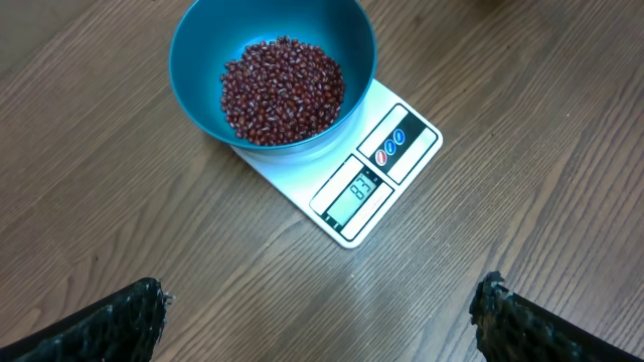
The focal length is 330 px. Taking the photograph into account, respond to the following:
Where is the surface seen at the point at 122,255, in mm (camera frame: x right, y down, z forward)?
(-202, 74, 325)

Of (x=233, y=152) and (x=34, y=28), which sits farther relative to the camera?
(x=34, y=28)

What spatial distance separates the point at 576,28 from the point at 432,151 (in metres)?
0.239

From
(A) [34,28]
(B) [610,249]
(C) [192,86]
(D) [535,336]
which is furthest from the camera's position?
(A) [34,28]

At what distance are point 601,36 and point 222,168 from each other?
1.476 ft

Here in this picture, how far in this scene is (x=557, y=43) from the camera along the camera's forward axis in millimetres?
369

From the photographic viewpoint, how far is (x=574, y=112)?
348mm

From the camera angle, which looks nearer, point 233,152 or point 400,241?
point 400,241

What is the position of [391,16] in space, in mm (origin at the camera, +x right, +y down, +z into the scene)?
(81, -196, 385)

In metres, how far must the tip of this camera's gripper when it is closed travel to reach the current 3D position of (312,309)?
0.228

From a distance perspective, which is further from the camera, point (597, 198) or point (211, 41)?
point (597, 198)

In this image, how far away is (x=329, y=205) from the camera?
1.020 feet

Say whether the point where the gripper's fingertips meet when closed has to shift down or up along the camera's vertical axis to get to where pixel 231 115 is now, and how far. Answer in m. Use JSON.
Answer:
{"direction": "up", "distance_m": 0.097}

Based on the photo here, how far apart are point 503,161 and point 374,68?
18.2cm

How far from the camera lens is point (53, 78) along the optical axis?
379mm

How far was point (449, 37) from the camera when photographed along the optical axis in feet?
1.231

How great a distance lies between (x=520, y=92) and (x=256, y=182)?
30.3cm

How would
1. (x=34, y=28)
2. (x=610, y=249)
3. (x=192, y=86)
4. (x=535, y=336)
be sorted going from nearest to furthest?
(x=535, y=336), (x=192, y=86), (x=610, y=249), (x=34, y=28)

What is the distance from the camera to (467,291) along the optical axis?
0.306 m

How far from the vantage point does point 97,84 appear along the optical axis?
37.5 cm

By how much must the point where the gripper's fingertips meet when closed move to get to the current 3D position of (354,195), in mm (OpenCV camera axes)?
(31, -21, 219)

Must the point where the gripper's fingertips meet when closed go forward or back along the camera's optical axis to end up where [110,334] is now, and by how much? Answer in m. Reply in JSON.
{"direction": "back", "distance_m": 0.022}

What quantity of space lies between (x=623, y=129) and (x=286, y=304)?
39.3cm

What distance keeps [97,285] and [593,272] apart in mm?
480

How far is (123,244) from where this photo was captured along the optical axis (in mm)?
327

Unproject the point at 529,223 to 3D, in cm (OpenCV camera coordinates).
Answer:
(20.3, 4.1, 32.0)

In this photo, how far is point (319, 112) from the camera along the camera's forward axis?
304 millimetres
